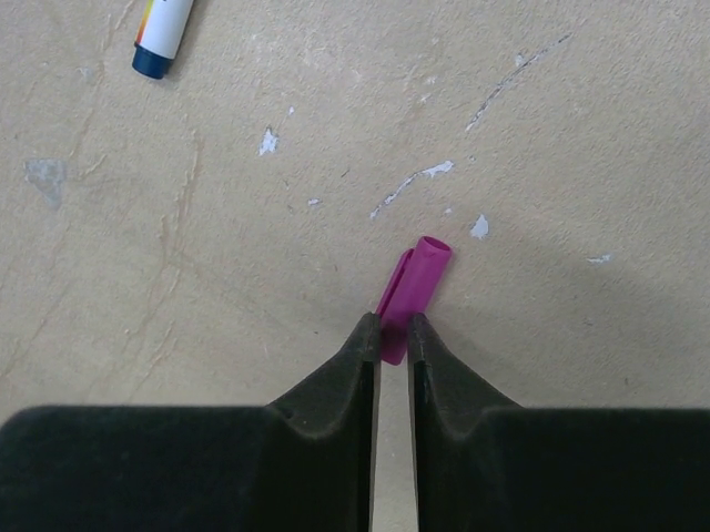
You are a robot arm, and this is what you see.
The distance separating the spot at pixel x=652, y=110 and the gripped magenta cap seen at x=415, y=283 is roughly 8.2 cm.
The direct distance between the spot at pixel x=437, y=365 and the spot at pixel x=67, y=167 works out to 15.0 cm.
Of the spot at pixel x=652, y=110 and the spot at pixel x=71, y=451, the one with the larger depth is the spot at pixel x=652, y=110.
The spot at pixel x=71, y=451 and the spot at pixel x=533, y=41 are 13.6 cm apart.
The depth of the gripped magenta cap seen at x=415, y=283 is 14.7 cm.
The distance separating the spot at pixel x=243, y=54 and the spot at pixel x=259, y=415 is roughly 13.6 cm.
